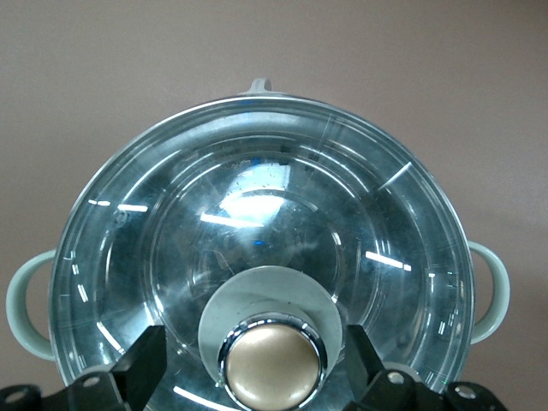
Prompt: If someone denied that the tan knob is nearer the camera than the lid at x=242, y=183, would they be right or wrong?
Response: wrong

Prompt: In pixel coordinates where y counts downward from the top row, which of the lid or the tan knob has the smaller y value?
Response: the lid

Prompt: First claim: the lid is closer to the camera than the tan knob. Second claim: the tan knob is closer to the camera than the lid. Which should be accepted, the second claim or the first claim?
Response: the second claim

